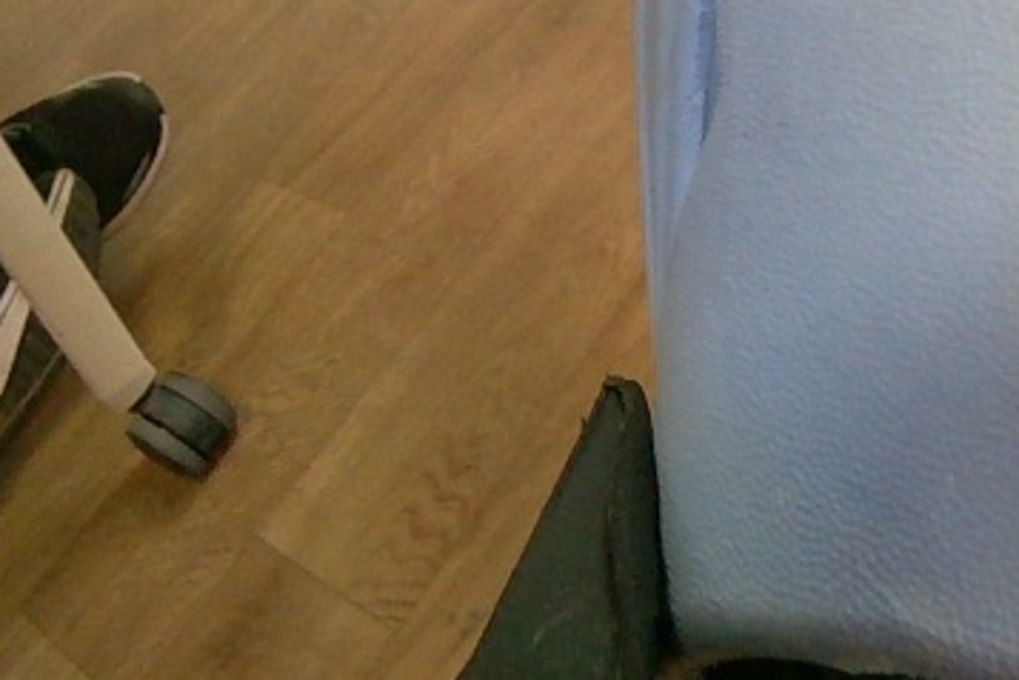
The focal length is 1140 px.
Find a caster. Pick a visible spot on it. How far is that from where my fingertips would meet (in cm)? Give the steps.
Where the fingertips would meet: at (663, 413), depth: about 10.2 cm
Caster: at (181, 427), depth: about 66.1 cm
Forward = object depth - fingertip depth = 66.1 - 10.2 = 55.9 cm
Right of the fingertips: about -23.1 cm
Down from the fingertips: about 12.6 cm
Distance = sqrt(forward^2 + right^2 + down^2) = sqrt(55.9^2 + (-23.1)^2 + 12.6^2) = 61.8 cm
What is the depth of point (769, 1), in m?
0.073
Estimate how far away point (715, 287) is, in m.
0.073
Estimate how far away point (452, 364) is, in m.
0.671
